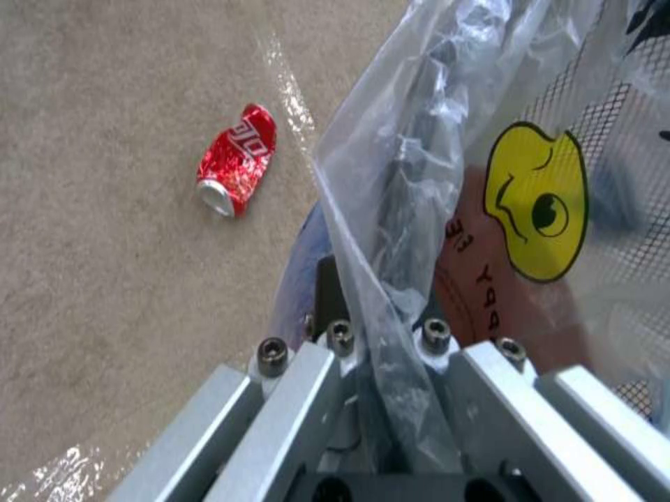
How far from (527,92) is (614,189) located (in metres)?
0.060

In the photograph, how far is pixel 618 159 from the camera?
0.167m

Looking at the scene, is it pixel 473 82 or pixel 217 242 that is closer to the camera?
pixel 473 82

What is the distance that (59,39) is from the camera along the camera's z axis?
0.477 metres

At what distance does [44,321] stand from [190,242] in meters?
0.163

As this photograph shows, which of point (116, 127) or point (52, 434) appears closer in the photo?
point (52, 434)

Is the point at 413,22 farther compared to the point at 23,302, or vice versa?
the point at 23,302

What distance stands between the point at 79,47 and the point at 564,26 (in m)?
0.590

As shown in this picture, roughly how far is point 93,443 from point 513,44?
44.1cm

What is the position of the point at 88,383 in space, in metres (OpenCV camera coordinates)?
(-0.266, 0.107, 0.364)

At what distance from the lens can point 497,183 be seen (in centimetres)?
19.5

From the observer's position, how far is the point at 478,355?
0.293ft

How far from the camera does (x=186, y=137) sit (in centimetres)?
48.8

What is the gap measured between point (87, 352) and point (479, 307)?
401 mm

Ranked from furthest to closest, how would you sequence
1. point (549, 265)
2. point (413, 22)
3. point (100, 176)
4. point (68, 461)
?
point (100, 176) → point (68, 461) → point (549, 265) → point (413, 22)

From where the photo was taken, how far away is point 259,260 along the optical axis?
0.464 meters

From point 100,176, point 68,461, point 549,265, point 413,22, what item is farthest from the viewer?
point 100,176

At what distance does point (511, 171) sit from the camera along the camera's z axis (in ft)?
0.625

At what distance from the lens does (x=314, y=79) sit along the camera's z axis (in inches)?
23.42

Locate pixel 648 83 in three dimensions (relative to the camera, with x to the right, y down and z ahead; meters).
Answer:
(0.133, -0.054, 0.145)

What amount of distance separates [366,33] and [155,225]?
481 mm

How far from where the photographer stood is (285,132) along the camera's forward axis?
54.3 cm

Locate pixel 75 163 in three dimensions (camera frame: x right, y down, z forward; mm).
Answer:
(-331, -84, 431)
